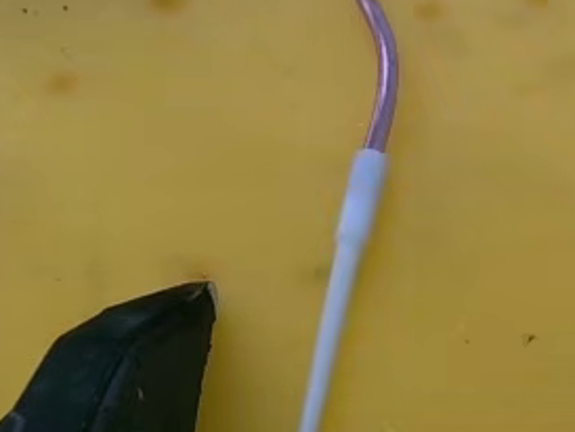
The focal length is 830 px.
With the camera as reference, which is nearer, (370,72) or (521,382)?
(521,382)

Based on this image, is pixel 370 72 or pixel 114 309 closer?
pixel 114 309

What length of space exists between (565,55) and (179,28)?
63 millimetres

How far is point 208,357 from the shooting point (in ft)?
0.34

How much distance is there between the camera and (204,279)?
10.9cm

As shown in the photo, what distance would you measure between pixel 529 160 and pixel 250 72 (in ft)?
0.15

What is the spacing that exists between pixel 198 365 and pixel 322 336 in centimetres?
1.5

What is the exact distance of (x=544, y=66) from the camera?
0.414 ft

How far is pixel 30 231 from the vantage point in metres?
0.12

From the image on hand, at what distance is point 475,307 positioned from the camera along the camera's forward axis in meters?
0.10

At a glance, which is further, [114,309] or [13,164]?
[13,164]

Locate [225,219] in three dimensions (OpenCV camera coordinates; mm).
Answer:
(-8, 0, 114)

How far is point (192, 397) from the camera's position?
0.10 meters

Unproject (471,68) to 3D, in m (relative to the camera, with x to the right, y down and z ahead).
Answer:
(0.029, -0.024, 0.127)

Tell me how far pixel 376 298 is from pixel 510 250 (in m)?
0.02

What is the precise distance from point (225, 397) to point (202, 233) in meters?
0.02

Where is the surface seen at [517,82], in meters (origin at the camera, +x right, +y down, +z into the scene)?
(0.036, -0.021, 0.124)

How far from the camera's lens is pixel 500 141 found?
0.12 m

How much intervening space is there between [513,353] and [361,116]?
0.04 m

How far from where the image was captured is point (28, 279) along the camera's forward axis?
112mm

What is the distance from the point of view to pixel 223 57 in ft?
0.43
